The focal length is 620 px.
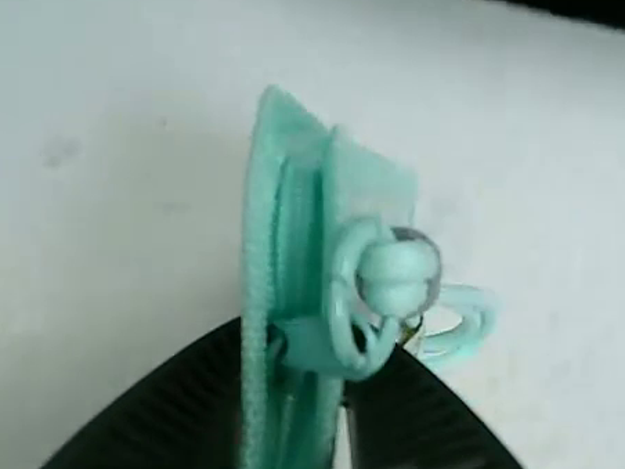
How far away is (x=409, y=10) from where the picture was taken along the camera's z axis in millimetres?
434

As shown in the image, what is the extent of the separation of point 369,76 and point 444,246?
130 mm

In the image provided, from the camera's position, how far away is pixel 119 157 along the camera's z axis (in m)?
0.41

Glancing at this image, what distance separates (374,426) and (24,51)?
0.45 metres

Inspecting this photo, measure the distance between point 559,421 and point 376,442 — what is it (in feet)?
0.88

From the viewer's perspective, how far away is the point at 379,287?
11.9cm

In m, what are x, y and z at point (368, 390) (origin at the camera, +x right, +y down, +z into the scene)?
(0.010, 0.028, 0.114)

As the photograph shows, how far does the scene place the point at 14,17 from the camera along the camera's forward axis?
0.47 metres

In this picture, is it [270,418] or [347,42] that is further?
[347,42]

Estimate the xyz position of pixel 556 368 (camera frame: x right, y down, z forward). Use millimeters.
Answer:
(132, 72, 337)

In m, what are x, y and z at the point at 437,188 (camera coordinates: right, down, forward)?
(0.077, -0.028, 0.383)

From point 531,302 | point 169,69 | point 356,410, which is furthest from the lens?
point 169,69

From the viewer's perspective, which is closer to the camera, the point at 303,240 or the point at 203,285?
the point at 303,240

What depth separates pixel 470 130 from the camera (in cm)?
39.4

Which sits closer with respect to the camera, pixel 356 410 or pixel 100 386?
pixel 356 410

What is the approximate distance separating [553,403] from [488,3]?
268 mm

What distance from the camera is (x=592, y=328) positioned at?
343 mm

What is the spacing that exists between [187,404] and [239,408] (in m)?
0.01

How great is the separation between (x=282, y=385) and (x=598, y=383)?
0.27 meters

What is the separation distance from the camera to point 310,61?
42.7 centimetres

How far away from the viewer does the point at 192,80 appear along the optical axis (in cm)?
43.2

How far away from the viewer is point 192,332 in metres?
0.36

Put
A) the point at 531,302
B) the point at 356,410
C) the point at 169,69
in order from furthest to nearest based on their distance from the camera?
the point at 169,69
the point at 531,302
the point at 356,410
